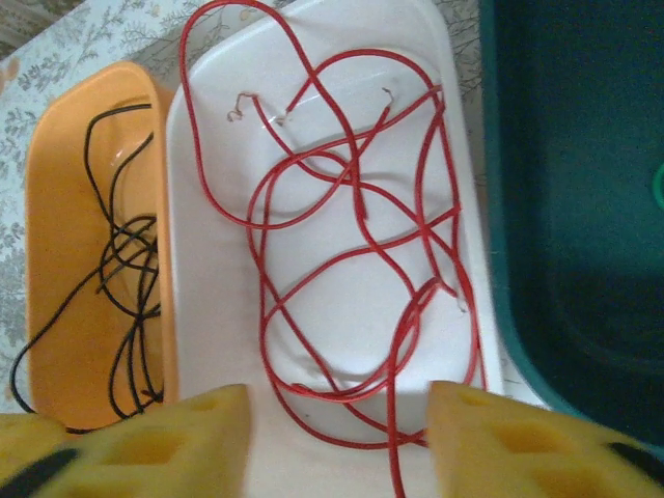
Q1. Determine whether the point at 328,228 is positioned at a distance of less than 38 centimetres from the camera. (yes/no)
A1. Yes

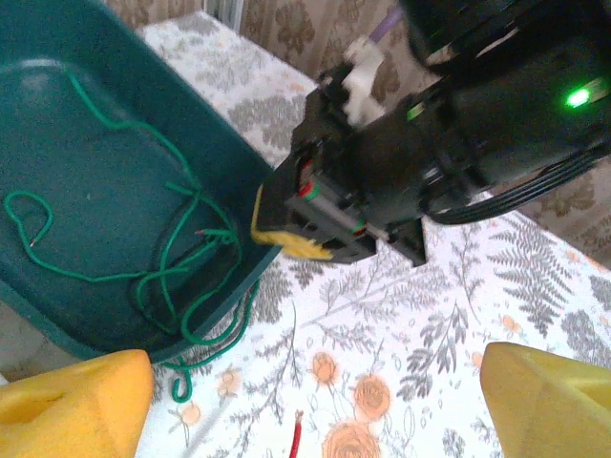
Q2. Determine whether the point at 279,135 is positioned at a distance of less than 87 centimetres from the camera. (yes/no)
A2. Yes

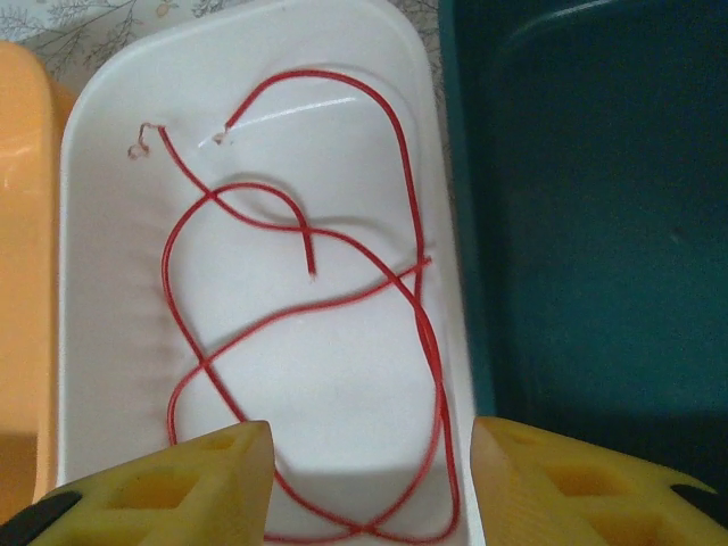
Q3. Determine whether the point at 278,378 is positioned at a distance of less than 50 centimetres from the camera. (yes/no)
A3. Yes

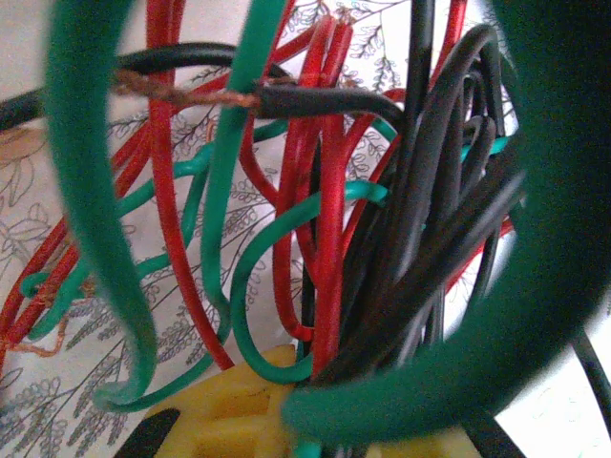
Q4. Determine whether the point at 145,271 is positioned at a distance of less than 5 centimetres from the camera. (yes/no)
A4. No

